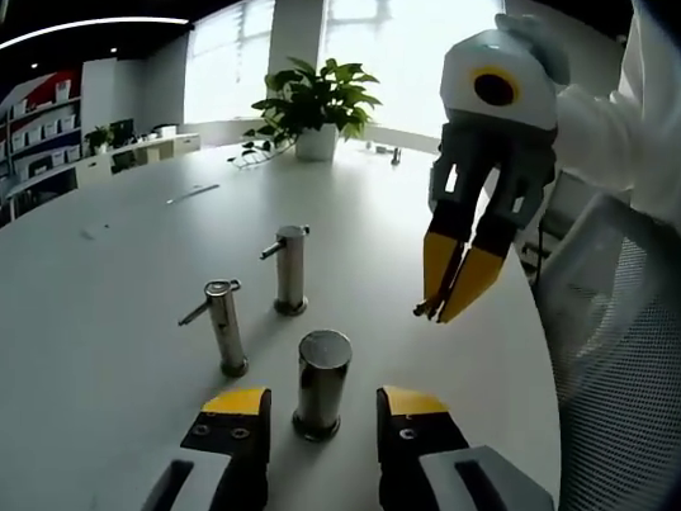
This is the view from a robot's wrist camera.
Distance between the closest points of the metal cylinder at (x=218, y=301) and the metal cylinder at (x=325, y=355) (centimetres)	4.4
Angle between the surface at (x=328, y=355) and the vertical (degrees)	89
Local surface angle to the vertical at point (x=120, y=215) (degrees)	90
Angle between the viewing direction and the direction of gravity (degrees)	61
